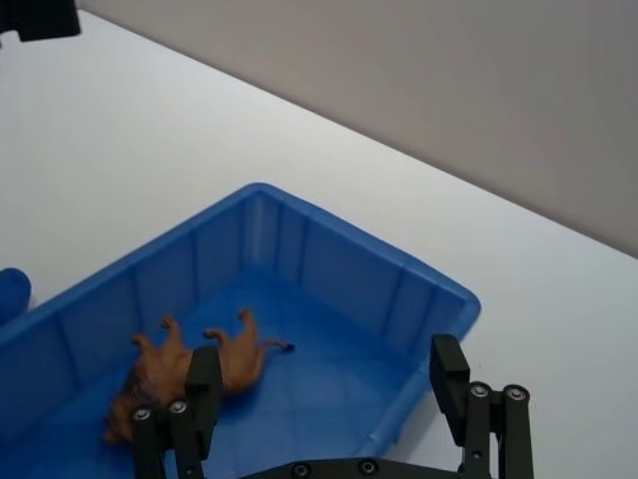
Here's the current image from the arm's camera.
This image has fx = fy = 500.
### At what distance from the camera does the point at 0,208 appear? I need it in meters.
0.423 m

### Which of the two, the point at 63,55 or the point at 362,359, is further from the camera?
the point at 63,55

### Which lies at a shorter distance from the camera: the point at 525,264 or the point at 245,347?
the point at 245,347

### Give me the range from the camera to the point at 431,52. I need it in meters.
0.499 m

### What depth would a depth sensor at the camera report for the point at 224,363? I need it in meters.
0.293 m

